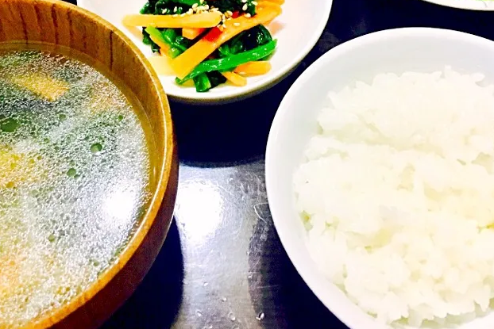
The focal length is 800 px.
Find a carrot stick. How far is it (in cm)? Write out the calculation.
Position in the image: (221, 38)
Edge pixels: (173, 68), (275, 5)
Apparent size = √((275 − 173)² + (68 − 5)²) = 120 px
Real size ≈ 5.3 cm
Distance from the camera = focal length × real size / apparent size = 800 × 5.3 / 120 = 35.3 cm
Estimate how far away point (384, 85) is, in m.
0.325
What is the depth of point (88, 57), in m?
0.295
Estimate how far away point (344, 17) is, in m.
0.375
